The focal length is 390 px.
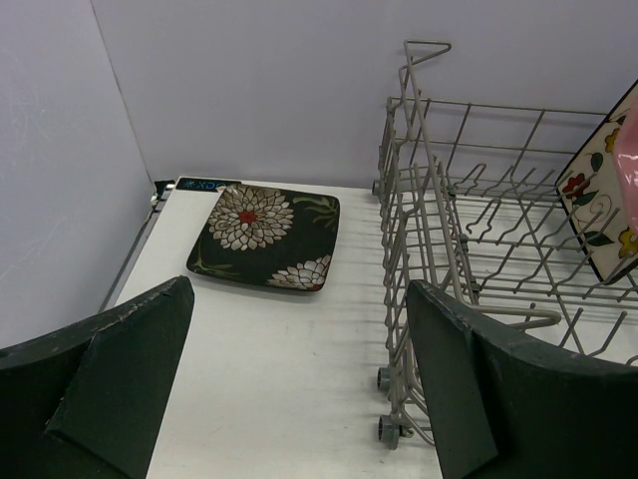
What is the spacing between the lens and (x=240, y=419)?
414 millimetres

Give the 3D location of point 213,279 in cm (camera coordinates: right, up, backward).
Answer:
(-13.4, -5.1, -54.0)

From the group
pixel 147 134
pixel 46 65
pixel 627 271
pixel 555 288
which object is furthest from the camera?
pixel 147 134

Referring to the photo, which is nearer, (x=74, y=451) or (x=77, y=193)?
(x=74, y=451)

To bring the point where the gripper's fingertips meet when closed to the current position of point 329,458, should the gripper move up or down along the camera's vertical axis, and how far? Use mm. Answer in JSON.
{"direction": "down", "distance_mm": 200}

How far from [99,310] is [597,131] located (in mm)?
756

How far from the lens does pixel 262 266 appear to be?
54.5 centimetres

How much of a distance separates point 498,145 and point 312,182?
308mm

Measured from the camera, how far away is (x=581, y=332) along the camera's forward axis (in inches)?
19.46

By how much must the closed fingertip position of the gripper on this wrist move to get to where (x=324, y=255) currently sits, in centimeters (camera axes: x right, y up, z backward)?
(2.4, -0.1, -40.5)

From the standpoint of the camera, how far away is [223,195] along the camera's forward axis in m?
0.631

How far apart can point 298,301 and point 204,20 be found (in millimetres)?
388

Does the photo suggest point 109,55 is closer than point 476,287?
No

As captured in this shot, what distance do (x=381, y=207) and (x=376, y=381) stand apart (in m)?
0.290

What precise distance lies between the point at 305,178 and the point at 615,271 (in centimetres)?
46.3

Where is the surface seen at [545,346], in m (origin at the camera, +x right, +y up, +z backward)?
(0.050, -0.022, -0.083)

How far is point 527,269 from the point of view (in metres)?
0.559

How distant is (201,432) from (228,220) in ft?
1.001

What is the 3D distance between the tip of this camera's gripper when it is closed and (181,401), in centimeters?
34.5

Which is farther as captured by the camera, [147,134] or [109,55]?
[147,134]

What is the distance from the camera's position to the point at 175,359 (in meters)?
0.132

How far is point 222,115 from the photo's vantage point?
0.604m

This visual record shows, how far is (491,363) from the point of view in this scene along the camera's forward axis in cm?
7.8

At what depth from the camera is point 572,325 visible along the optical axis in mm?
485

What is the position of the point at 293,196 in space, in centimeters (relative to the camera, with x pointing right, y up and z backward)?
(-2.9, 7.7, -64.0)

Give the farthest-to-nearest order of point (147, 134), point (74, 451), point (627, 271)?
1. point (147, 134)
2. point (627, 271)
3. point (74, 451)

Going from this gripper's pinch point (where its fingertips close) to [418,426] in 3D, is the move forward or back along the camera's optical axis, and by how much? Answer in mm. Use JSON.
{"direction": "forward", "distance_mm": 237}
